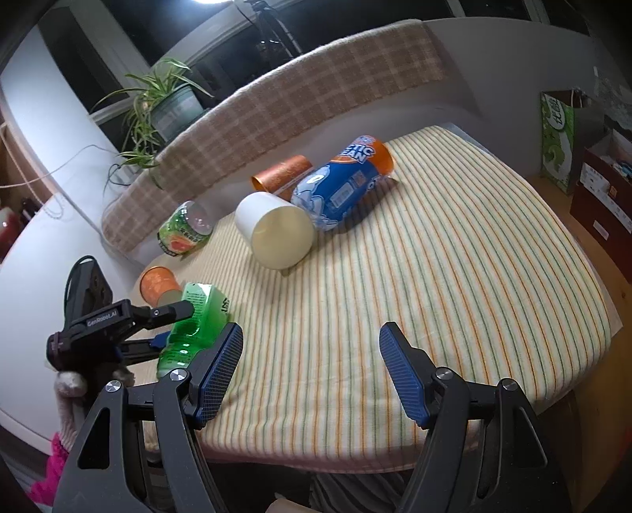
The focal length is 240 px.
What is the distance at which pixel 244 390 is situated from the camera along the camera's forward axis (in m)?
0.20

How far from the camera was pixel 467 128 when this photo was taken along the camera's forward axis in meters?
0.37

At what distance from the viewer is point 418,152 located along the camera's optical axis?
0.30 metres

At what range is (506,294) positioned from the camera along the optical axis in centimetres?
14.1

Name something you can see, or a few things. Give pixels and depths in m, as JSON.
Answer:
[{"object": "checked blanket", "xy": [284, 102], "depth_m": 0.350}, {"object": "potted plant", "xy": [166, 102], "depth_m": 0.405}]

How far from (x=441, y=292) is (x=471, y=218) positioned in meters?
0.09

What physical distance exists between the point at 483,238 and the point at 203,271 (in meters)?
0.39

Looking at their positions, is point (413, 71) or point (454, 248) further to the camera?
point (413, 71)

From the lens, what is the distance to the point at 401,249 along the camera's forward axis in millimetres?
219

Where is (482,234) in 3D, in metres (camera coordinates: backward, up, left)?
(-0.181, 0.025, -0.156)

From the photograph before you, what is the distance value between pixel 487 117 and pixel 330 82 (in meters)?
0.34

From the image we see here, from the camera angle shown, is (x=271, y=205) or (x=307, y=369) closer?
(x=307, y=369)

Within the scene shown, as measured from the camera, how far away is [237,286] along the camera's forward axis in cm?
30.5

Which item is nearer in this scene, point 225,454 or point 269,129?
point 225,454

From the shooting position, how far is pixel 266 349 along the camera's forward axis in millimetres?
221

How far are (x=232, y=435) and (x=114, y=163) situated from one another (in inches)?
35.17

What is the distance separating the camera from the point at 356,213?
0.28 meters

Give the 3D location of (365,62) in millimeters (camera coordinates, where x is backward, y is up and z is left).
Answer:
(-295, 331, -90)
